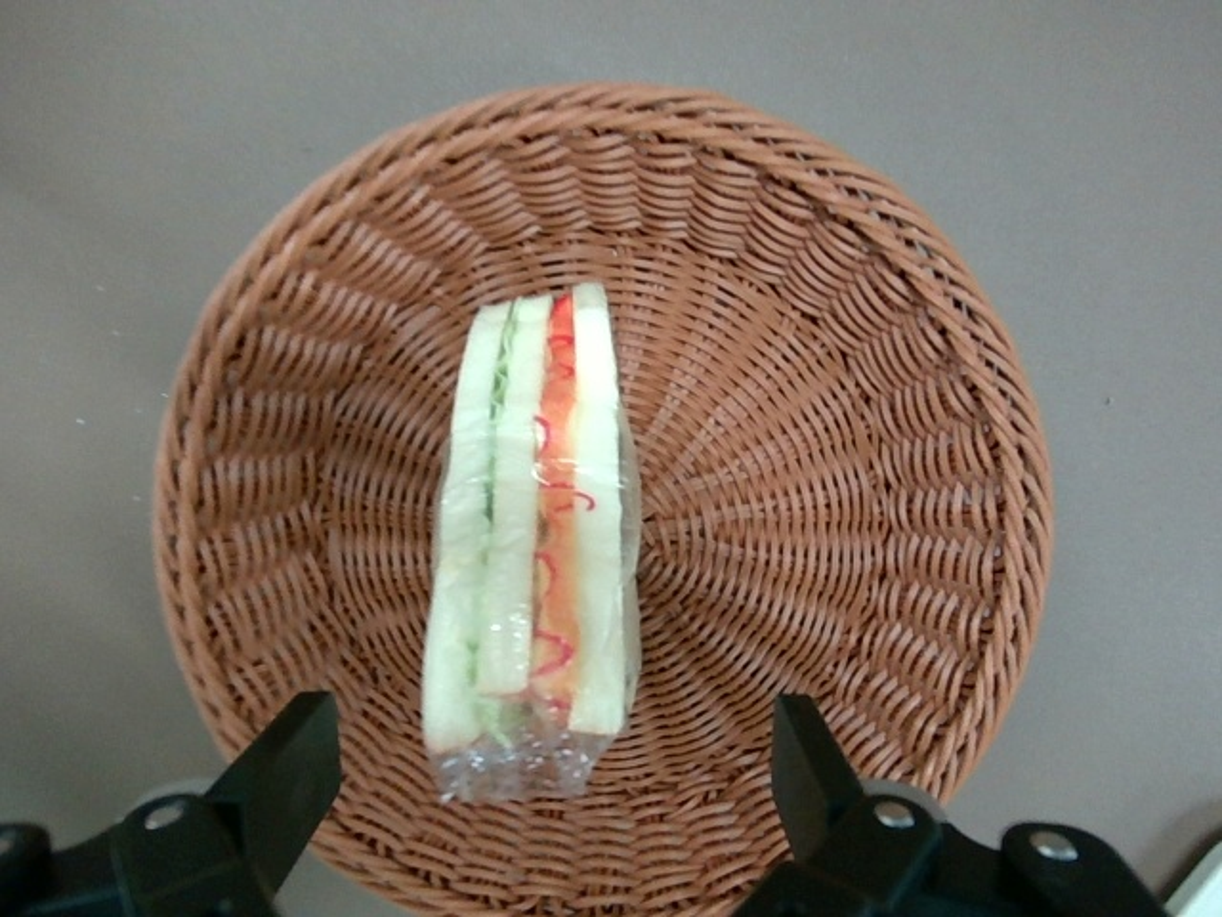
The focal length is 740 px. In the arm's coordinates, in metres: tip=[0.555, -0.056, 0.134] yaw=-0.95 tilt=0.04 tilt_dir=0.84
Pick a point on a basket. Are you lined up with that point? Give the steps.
Basket: pixel (846, 539)
Going straight down, the gripper lands at: (564, 685)
Offset right in the image ≈ 0.099 m
Offset up in the image ≈ 0.010 m
Image right, in the arm's axes = (cos(yaw), sin(yaw)) = (cos(-0.95), sin(-0.95)) = (0.582, -0.813)
Image up, in the arm's axes = (-sin(yaw), cos(yaw)) = (0.813, 0.582)
Move = offset right · image right + offset up · image up = 0.099 · (0.582, -0.813) + 0.010 · (0.813, 0.582) = (0.066, -0.075) m
Goal = tip + move = (0.555, -0.056) + (0.066, -0.075) = (0.621, -0.131) m
Length of the move = √(0.066² + (-0.075)²) = 0.100 m
Lined up (within 0.02 m)? 0.100 ≥ 0.02, so no
